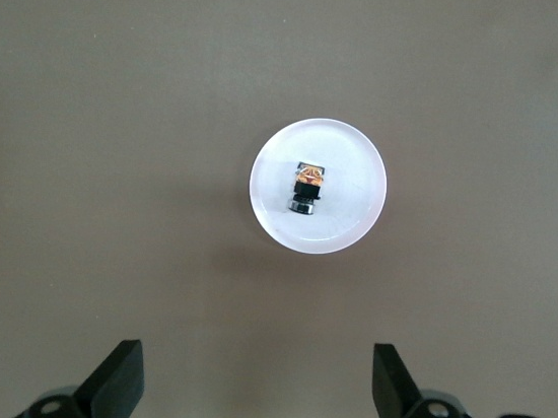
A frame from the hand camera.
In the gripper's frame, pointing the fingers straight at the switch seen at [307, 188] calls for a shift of 1.6 inches right and 1.8 inches up.
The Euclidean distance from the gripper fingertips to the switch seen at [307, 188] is 14.5 inches.
